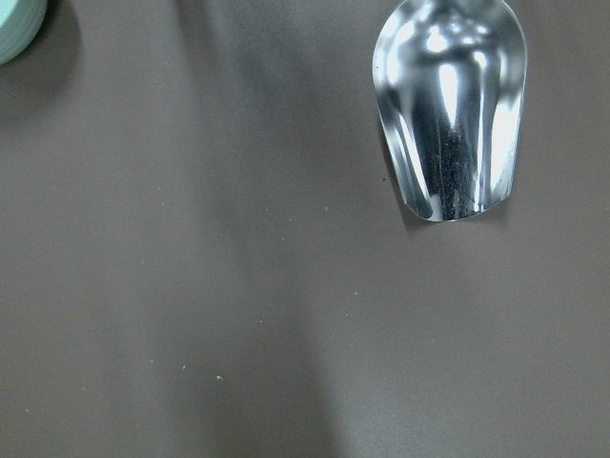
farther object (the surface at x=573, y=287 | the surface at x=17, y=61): the surface at x=17, y=61
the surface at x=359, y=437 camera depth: 30 centimetres
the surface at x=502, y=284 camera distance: 30 centimetres
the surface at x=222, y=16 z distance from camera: 33 centimetres
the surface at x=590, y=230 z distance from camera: 30 centimetres
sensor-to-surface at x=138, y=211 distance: 33 centimetres
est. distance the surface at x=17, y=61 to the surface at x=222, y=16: 17 centimetres
